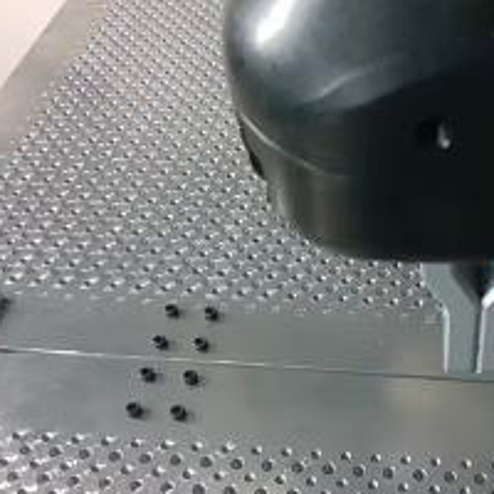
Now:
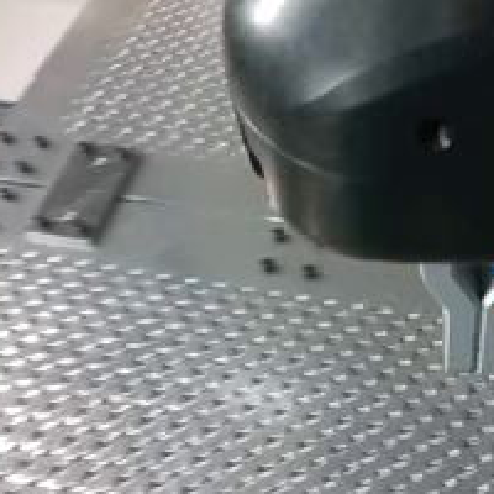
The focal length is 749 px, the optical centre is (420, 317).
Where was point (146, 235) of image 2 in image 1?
[7, 388]
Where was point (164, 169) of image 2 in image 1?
[30, 313]
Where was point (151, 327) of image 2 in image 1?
[7, 491]
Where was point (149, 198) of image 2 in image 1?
[12, 347]
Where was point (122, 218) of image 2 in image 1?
out of view
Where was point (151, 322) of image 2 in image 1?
[8, 485]
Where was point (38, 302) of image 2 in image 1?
out of view
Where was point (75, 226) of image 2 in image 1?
out of view
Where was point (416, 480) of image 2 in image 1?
out of view
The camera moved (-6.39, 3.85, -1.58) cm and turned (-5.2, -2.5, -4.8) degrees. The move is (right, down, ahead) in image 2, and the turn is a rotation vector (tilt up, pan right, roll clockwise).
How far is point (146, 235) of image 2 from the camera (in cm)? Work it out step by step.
In image 1: (7, 388)
Lens distortion: small
Corrected for the turn = (7, 388) rotated by (5.2, 2.5, 4.8) degrees = (48, 287)
Parallax in x = 48 - 146 = -98 px
Pixels from centre = 48 - 420 = -372 px
Depth = (focal length × move right - pixels from centre × move ahead) / parallax = (749 × (-6.39) - (-372) × (-1.58)) / (-98) = (-4786.11 - 587.76) / (-98) = -5373.87 / (-98) = 54.8 cm
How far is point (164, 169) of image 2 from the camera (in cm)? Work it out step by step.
In image 1: (30, 313)
Lens distortion: small
Corrected for the turn = (30, 313) rotated by (5.2, 2.5, 4.8) degrees = (73, 215)
Parallax in x = 73 - 164 = -91 px
Pixels from centre = 73 - 420 = -347 px
Depth = (focal length × move right - pixels from centre × move ahead) / parallax = (749 × (-6.39) - (-347) × (-1.58)) / (-91) = (-4786.11 - 548.26) / (-91) = -5334.37 / (-91) = 58.6 cm
